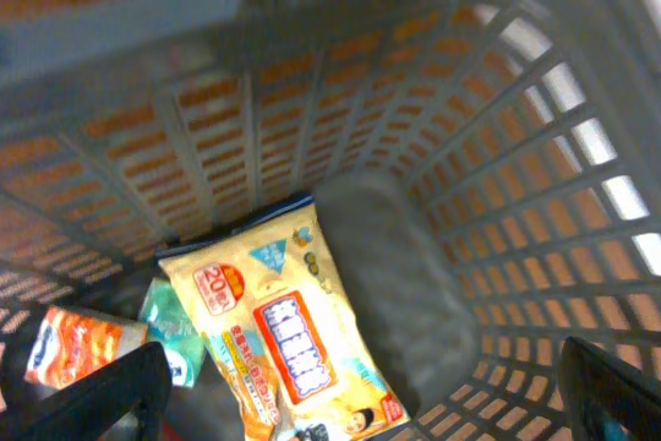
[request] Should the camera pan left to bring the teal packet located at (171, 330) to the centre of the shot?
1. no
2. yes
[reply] 2.
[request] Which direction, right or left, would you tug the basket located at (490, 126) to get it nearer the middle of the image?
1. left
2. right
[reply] 1.
